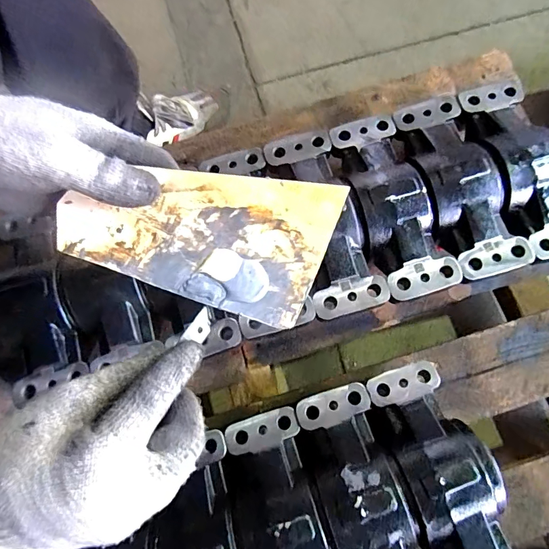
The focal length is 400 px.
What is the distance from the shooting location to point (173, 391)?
240 mm

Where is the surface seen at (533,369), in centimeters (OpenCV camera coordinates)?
(32.5, 11.8, 50.2)

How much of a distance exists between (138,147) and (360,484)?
1.173ft

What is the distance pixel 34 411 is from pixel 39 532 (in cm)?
6.1

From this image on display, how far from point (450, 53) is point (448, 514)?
764 mm

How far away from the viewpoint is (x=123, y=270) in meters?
0.282

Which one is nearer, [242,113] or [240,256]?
[240,256]

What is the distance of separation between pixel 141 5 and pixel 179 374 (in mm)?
822

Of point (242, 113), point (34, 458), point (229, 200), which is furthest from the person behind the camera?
point (242, 113)

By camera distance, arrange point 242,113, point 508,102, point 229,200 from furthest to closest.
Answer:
point 242,113, point 508,102, point 229,200

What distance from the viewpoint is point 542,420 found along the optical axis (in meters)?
0.597

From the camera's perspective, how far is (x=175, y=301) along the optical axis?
0.445 meters

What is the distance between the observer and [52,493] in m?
0.199

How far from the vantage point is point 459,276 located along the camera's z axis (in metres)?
0.436

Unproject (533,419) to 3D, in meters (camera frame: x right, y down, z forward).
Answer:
(0.386, 0.216, 0.598)

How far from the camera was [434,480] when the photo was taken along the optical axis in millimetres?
382

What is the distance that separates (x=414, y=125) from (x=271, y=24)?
43.6 cm

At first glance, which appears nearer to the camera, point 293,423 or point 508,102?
point 293,423

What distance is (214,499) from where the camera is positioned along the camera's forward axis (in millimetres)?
406

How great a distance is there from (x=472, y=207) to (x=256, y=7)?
1.982ft

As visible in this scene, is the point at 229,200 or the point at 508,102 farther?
the point at 508,102

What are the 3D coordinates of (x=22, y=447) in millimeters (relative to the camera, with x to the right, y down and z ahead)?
(-132, 91, 210)

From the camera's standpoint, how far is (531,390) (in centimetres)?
49.5
